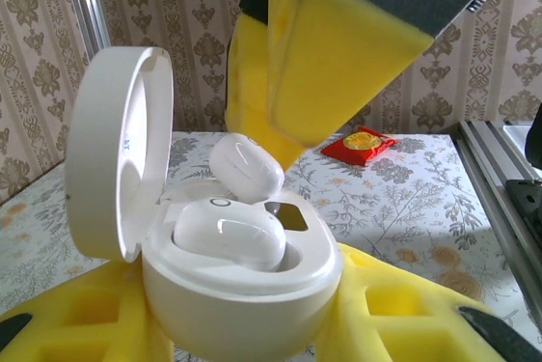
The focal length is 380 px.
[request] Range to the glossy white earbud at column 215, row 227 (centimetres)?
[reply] Roughly 7.7cm from the viewpoint.
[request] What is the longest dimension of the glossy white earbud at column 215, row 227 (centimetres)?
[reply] My estimate is 2.4cm.
